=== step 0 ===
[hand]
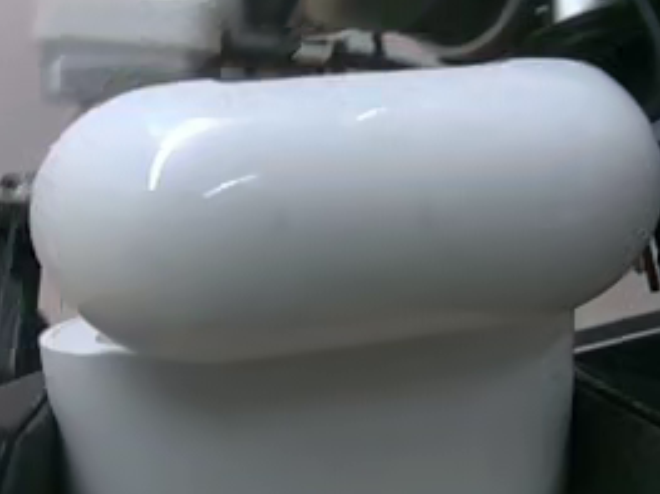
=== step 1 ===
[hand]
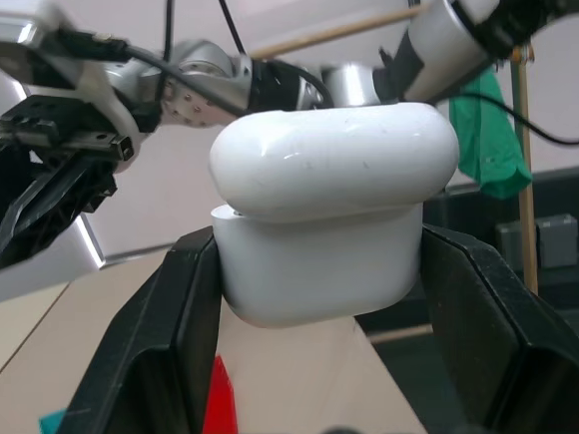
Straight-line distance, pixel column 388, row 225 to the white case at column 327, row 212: 1.8 cm.
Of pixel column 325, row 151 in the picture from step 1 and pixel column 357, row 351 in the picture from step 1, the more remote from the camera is pixel column 357, row 351 in the picture from step 1.
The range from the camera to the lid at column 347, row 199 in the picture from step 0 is 7.2 cm.
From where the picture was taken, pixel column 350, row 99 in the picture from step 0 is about 7.4 cm away.
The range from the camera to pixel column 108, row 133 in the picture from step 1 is 21.4 cm.
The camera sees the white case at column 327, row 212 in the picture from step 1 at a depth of 7.7 cm.
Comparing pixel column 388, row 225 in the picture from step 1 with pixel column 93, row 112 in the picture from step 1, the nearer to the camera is pixel column 388, row 225 in the picture from step 1.
